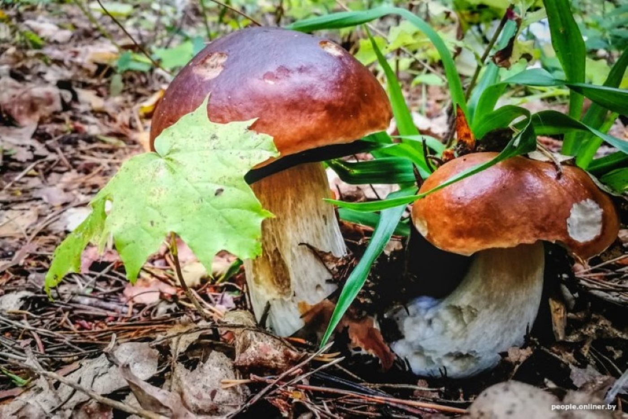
Operator: Sanity check: how long is the green maple leaf located at [177, 197] really? (Unit: m) Digits only.
Robot: 0.104
Operator: Am I right that the mushroom stem located at [285, 251] is wider than 0.09 metres?
Robot: no
Operator: Give me the width of the twig located at [278, 379], please. (Unit: m) Digits only.
Robot: 0.002
Operator: what length is the mushroom stem located at [285, 251]
(Unit: m) Digits only.
Robot: 0.089
Operator: camera to the mushroom stem located at [285, 251] distance pls
(Unit: m) Digits only.
Robot: 0.321
